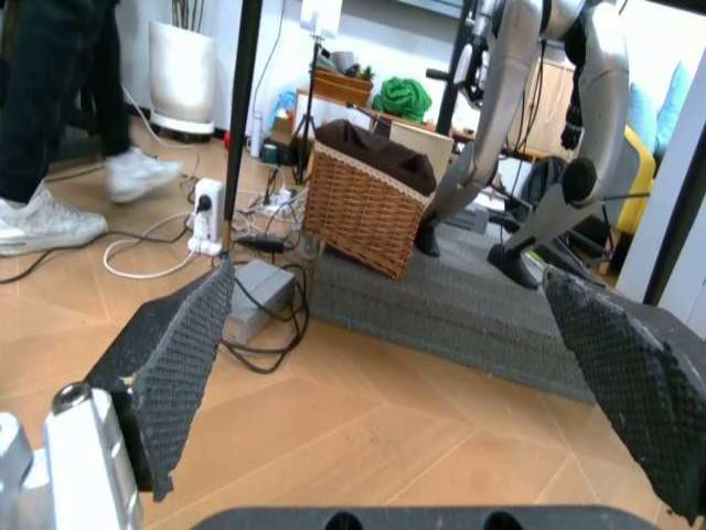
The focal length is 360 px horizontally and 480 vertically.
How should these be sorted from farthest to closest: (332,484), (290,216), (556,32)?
(290,216) > (556,32) > (332,484)

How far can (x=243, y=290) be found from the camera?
0.854 metres

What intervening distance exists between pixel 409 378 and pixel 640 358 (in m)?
0.753

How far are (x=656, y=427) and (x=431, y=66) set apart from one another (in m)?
2.544

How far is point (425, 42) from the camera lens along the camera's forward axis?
91.77 inches

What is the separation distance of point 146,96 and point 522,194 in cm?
259.3

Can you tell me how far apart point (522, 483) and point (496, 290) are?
46.9cm

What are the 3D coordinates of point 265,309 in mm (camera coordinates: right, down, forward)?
(-196, 77, 827)

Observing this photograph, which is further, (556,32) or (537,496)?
(556,32)

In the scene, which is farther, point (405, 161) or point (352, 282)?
point (405, 161)

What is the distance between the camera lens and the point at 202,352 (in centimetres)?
9.7

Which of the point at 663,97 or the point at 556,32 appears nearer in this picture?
the point at 556,32

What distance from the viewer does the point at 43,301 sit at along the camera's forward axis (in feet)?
2.446

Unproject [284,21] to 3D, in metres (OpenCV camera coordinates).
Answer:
(-0.439, -1.215, 2.369)

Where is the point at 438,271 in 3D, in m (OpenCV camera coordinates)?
(0.261, 0.013, 1.055)

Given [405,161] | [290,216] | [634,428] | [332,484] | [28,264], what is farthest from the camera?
[290,216]

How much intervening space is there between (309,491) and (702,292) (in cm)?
169.2

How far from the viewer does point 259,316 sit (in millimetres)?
828

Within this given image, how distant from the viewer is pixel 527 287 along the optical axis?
110.7 cm

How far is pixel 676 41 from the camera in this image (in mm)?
2140

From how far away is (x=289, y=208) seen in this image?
5.011 ft

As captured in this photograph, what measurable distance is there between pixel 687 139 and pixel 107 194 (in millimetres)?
2338

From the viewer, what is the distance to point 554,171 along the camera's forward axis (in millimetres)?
2082
